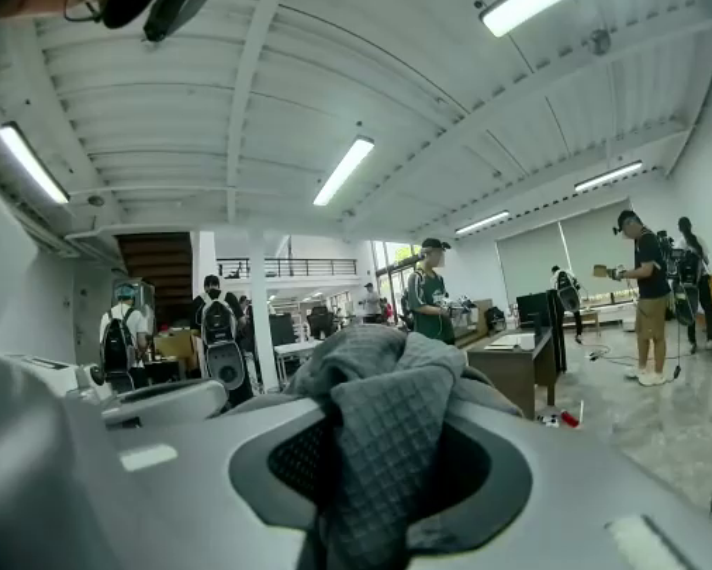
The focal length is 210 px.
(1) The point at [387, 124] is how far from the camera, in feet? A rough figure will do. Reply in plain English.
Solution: Estimated at 6ft.
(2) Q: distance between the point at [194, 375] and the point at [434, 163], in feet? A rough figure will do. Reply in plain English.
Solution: I get 13ft.
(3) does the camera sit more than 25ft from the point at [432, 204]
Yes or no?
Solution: No.
